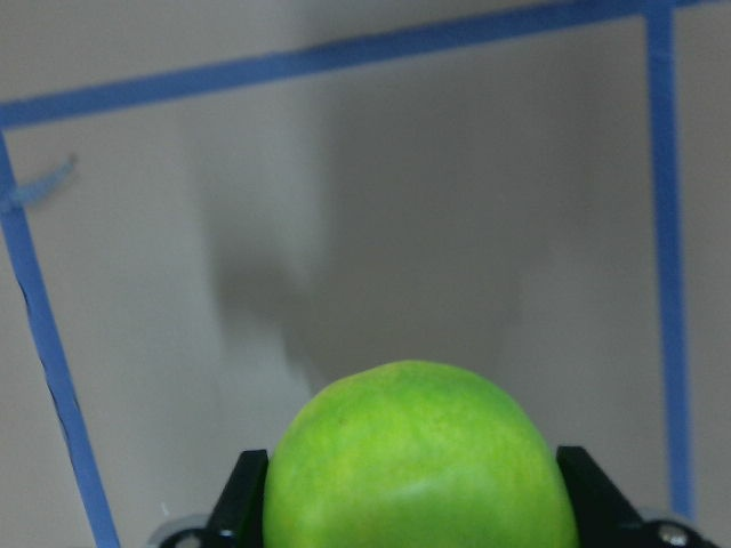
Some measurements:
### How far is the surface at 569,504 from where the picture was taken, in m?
0.132m

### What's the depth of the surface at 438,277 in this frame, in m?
0.202m

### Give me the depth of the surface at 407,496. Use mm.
112mm

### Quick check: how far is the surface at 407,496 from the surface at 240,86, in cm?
14.6cm

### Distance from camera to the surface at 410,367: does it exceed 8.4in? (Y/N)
N

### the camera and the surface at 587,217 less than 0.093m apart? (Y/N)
N

